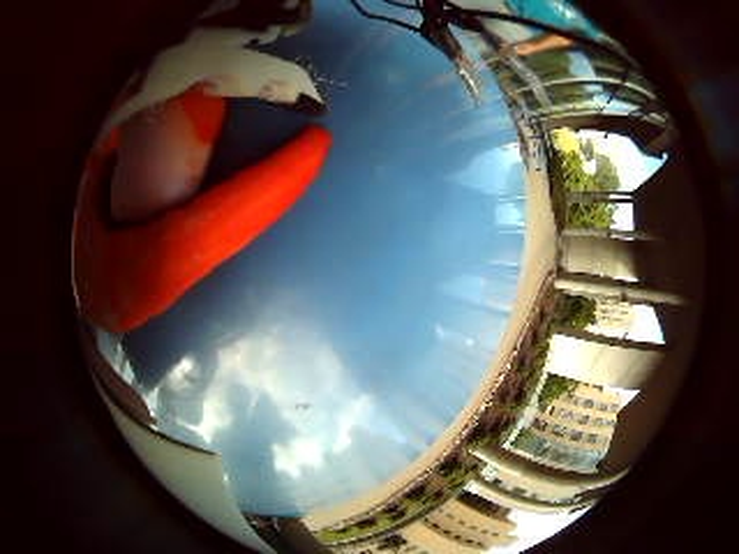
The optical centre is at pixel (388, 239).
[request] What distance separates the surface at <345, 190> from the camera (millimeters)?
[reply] Around 81 millimeters.
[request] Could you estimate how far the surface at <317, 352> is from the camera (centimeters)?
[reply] Around 7.9 centimeters.
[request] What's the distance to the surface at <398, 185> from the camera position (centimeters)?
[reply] Around 9.9 centimeters.
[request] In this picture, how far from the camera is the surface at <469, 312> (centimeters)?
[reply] Around 16.3 centimeters.
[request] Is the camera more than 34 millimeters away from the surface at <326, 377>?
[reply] Yes.
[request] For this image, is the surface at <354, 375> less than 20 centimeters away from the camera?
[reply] Yes.
